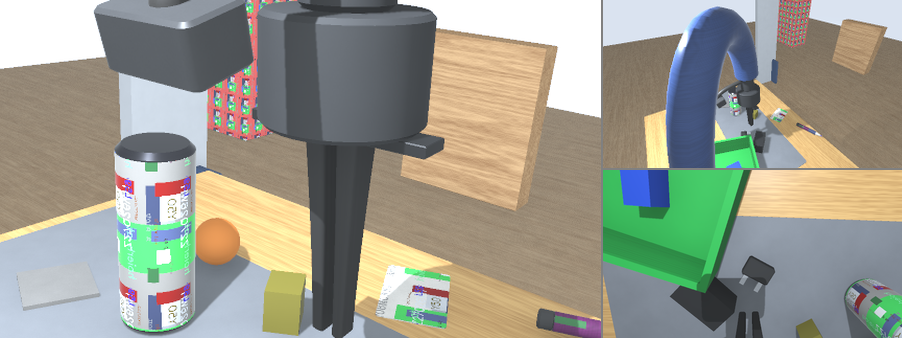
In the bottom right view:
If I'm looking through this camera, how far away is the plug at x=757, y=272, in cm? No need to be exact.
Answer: 22
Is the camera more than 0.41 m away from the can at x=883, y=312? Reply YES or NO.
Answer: NO
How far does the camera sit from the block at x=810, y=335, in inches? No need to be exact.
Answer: 9
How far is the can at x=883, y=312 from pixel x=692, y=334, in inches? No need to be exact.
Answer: 10
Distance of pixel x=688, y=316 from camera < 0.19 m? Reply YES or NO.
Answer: NO
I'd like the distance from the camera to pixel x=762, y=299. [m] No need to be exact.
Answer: 0.25
